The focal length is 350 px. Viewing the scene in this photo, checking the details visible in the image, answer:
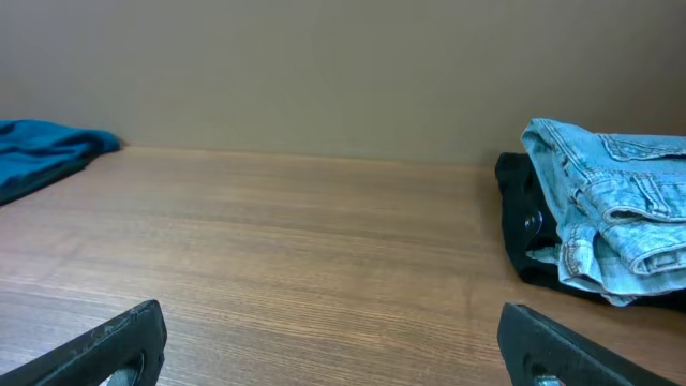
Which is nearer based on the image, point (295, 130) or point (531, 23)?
point (531, 23)

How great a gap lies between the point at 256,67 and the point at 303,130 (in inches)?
5.07

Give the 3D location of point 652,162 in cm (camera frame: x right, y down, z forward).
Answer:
(30.4, -2.9, 33.5)

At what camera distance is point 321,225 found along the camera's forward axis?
0.437m

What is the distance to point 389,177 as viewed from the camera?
0.550 meters

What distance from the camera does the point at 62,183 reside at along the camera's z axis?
0.558m

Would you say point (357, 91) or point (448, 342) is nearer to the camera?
point (448, 342)

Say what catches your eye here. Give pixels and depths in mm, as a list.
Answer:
- plain wall (322,63): 548 mm

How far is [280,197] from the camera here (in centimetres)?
50.3

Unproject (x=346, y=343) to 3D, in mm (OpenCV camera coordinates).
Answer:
(6, 126, 287)

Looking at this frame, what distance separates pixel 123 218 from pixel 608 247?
1.797ft

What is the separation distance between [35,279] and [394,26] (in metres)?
0.536

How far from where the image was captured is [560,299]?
12.74 inches

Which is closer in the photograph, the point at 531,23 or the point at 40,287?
the point at 40,287

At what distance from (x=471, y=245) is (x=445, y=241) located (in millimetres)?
29

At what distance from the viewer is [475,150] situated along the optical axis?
574 millimetres

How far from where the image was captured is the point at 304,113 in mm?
595

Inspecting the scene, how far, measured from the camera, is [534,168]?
16.73 inches
